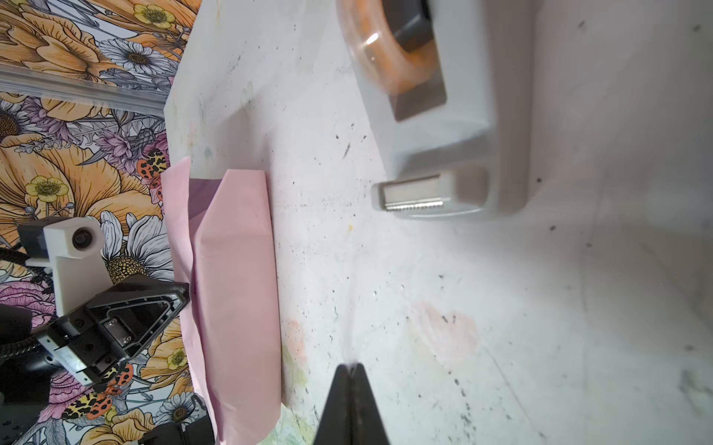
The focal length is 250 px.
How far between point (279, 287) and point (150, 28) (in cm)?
55.5

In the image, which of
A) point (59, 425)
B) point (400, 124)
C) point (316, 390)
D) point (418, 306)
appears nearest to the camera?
point (400, 124)

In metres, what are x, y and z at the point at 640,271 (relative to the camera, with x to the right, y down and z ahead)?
(0.093, 0.010, 0.080)

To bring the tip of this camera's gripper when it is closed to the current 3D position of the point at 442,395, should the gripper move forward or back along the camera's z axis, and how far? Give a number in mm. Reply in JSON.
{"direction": "forward", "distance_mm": 45}

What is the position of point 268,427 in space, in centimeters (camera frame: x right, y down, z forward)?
(-9.0, 19.6, 27.3)

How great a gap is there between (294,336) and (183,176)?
18.7 cm

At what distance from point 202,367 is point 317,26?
0.971 feet

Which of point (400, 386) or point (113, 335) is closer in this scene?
point (400, 386)

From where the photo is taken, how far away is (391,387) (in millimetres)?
167

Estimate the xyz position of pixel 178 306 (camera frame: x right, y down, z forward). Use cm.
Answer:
(-17.2, 6.6, 24.9)

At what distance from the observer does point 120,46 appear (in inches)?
20.20

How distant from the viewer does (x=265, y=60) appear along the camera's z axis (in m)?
0.244

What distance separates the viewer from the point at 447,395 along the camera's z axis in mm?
136

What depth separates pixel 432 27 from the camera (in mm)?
79

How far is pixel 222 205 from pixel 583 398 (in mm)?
259

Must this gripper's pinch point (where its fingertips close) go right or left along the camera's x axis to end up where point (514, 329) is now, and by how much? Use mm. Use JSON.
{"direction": "right", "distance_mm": 73}

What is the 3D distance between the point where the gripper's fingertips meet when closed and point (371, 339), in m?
0.085

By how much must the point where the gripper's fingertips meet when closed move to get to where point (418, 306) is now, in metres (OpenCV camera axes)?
(0.040, -0.012, 0.050)

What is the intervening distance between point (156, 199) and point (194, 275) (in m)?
0.694

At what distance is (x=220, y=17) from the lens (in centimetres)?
31.8

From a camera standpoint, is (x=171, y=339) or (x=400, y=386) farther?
(x=171, y=339)

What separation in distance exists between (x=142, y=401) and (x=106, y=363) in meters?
0.701

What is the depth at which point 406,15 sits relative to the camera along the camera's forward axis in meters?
0.078

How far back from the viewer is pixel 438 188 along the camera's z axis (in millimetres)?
81

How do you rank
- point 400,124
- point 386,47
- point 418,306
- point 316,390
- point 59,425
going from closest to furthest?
point 386,47 → point 400,124 → point 418,306 → point 316,390 → point 59,425

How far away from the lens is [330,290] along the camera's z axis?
0.676 feet

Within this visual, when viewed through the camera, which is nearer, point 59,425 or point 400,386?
point 400,386
